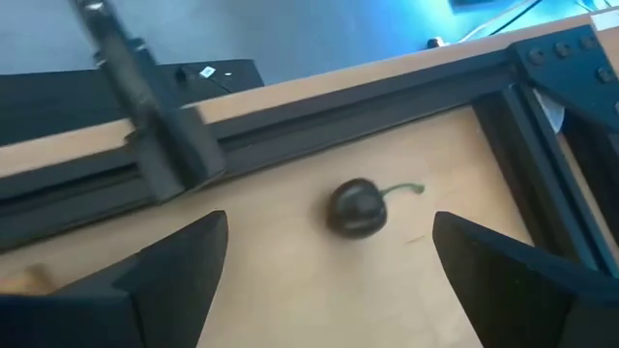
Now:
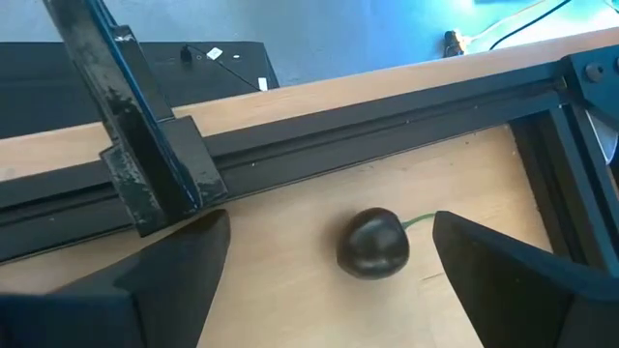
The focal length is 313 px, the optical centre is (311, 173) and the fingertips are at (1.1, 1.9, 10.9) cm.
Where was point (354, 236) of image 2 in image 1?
[339, 202]
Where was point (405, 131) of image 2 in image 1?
[375, 115]
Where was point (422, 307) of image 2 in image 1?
[407, 269]
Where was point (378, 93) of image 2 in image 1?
[349, 83]
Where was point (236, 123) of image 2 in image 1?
[234, 111]
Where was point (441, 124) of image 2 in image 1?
[406, 106]
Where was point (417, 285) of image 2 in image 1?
[399, 248]
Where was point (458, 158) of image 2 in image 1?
[427, 136]
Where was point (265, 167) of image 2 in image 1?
[259, 148]
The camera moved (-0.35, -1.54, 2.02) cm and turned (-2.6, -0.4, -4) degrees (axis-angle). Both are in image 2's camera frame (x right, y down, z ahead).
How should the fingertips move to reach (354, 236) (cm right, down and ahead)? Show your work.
In image 1: (339, 202)
Lens distortion: small
Corrected for the turn = (339, 202) rotated by (2.6, 0.4, 4) degrees = (340, 190)
Parallax in y = 190 - 236 = -46 px
Pixels from centre = 190 - 173 = 17 px
Depth = (focal length * move down - pixels from centre * move ahead) / parallax = (313 * (-1.54) - 17 * 2.02) / (-46) = (-482.02 - 34.34) / (-46) = -516.36 / (-46) = 11.2 cm
Right of the camera = (x - centre x) * depth / focal length = (354 - 311) * 11.2 / 313 = 1.5 cm
Down from the camera = (y - centre y) * depth / focal length = (236 - 173) * 11.2 / 313 = 2.3 cm
From the fingertips = (right, down, depth) - fingertips = (1.5, 2.3, 11.2) - (1.1, 1.9, 10.9) = (0.4, 0.4, 0.3) cm
Between the fingers? yes
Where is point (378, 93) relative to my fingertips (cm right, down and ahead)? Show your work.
In image 1: (349, 83)
Lens distortion: small
Corrected for the turn = (349, 83) rotated by (2.6, 0.4, 4) degrees = (359, 70)
Parallax in y = 70 - 93 = -23 px
Pixels from centre = 70 - 173 = -103 px
Depth = (focal length * move down - pixels from centre * move ahead) / parallax = (313 * (-1.54) - (-103) * 2.02) / (-23) = (-482.02 - (-208.06)) / (-23) = -273.96 / (-23) = 11.9 cm
Right of the camera = (x - centre x) * depth / focal length = (378 - 311) * 11.9 / 313 = 2.5 cm
Down from the camera = (y - centre y) * depth / focal length = (93 - 173) * 11.9 / 313 = -3.0 cm
From the fingertips = (right, down, depth) - fingertips = (2.5, -3.0, 11.9) - (1.1, 1.9, 10.9) = (1.4, -4.9, 1.0) cm
Between the fingers? no
